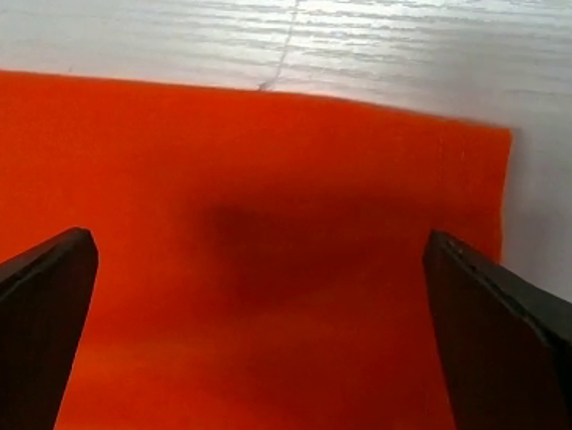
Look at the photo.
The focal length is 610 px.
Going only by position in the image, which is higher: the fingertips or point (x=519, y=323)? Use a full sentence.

In the image, the fingertips appear higher than point (x=519, y=323).

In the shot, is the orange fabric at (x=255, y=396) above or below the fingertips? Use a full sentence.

The orange fabric at (x=255, y=396) appears below the fingertips in the shot.

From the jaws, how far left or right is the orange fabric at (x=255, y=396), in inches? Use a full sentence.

Seen from the wrist camera, the orange fabric at (x=255, y=396) is offset from the fingertips by 0.1 in to the left.

